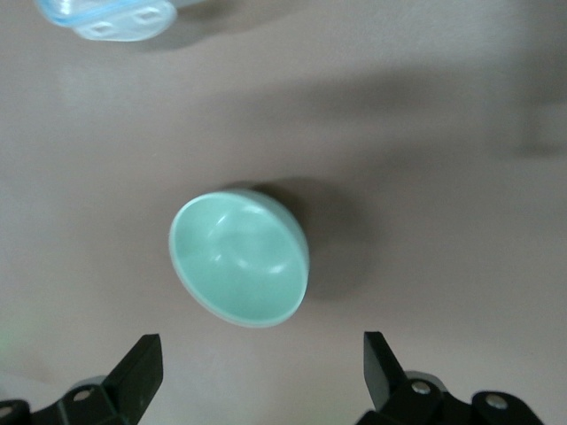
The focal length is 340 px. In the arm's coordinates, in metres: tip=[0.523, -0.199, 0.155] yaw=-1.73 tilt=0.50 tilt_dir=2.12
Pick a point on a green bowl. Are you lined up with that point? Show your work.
Green bowl: pixel (239, 251)
Where the gripper would land: (340, 210)
Error right in the picture ≈ -0.101 m
Error up in the picture ≈ -0.060 m
Picture right, in the arm's axes = (cos(yaw), sin(yaw)) = (cos(-1.73), sin(-1.73)) = (-0.159, -0.987)
Picture up, in the arm's axes = (-sin(yaw), cos(yaw)) = (0.987, -0.159)
Move = error right × picture right + error up × picture up = -0.101 × (-0.159, -0.987) + (-0.060) × (0.987, -0.159) = (-0.043, 0.109) m
Target = tip + move = (0.523, -0.199) + (-0.043, 0.109) = (0.480, -0.090) m
Length of the move = √((-0.043)² + 0.109²) = 0.117 m
Lined up (within 0.02 m)? 0.117 ≥ 0.02, so no
